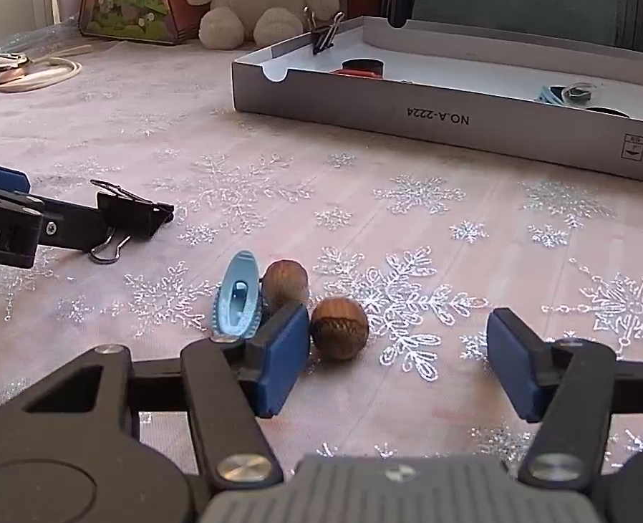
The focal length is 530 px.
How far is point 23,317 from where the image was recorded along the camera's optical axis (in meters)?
0.19

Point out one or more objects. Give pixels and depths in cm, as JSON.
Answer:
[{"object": "brown nut", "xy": [339, 329], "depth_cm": 16.5}, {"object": "light blue clip", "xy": [238, 300], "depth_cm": 18.6}]

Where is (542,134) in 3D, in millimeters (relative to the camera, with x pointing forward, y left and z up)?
(270, -121, 69)

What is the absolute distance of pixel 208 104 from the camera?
0.37 m

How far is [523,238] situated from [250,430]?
18.1cm

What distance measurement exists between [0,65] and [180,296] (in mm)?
452

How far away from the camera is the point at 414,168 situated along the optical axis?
0.28m

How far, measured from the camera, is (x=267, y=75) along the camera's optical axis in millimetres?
332

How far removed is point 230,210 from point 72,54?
44.3 cm

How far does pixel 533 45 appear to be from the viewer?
437 mm

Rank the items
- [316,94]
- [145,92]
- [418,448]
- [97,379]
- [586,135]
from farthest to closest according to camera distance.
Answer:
1. [145,92]
2. [316,94]
3. [586,135]
4. [418,448]
5. [97,379]

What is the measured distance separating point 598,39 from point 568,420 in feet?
1.63

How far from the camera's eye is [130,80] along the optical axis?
0.44m

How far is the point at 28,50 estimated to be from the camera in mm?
555

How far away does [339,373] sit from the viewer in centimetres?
16.8

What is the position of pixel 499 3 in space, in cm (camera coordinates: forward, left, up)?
(47.2, -17.6, 26.0)

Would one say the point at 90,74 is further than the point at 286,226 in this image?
Yes

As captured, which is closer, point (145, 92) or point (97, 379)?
point (97, 379)
